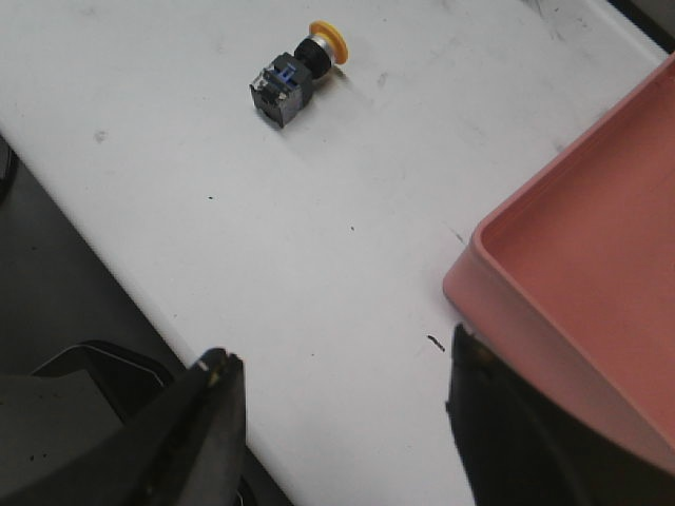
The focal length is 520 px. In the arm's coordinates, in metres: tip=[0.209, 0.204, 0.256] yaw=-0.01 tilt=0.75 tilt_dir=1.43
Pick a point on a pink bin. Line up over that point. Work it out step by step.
Pink bin: pixel (561, 281)
Going straight down, the gripper lands at: (303, 428)
Offset right in the picture: about 0.186 m
Offset up in the picture: about 0.098 m
Picture right, in the arm's axes = (cos(yaw), sin(yaw)) = (cos(-0.01), sin(-0.01)) = (1.000, -0.010)
Picture up, in the arm's axes = (-sin(yaw), cos(yaw)) = (0.010, 1.000)
Move = offset right * picture right + offset up * picture up = 0.186 * (1.000, -0.010) + 0.098 * (0.010, 1.000) = (0.187, 0.096) m
New position = tip + move = (0.209, 0.204) + (0.187, 0.096) = (0.396, 0.300) m
Length of the move = sqrt(0.187^2 + 0.096^2) = 0.210 m
Lined up before moving (within 0.02 m)? 0.210 >= 0.02, so no
